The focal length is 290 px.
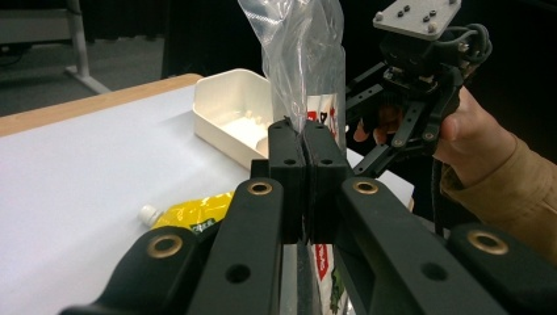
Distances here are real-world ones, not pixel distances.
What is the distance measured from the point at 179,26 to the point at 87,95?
743 millimetres

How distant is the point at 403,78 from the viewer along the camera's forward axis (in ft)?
0.81

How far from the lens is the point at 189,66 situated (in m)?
1.52

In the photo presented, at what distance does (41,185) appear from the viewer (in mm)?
334

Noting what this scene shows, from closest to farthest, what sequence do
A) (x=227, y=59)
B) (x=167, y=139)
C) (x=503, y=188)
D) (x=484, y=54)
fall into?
(x=484, y=54) → (x=503, y=188) → (x=167, y=139) → (x=227, y=59)

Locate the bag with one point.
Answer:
(302, 63)

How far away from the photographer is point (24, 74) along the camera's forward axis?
165.0 cm

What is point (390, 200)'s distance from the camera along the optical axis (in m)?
0.07

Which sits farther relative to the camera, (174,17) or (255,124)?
(174,17)

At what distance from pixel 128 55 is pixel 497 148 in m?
2.47

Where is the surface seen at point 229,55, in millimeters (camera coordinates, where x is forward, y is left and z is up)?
(1284, 223, 460)

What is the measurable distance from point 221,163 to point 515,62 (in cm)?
74.7

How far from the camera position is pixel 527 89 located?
0.70 m

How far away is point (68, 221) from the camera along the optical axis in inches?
12.16

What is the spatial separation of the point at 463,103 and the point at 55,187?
44.9 cm

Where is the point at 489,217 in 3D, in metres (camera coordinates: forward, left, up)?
(0.323, -0.240, -0.068)

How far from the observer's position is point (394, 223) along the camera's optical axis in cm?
6.4

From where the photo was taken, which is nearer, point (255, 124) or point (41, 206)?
point (41, 206)
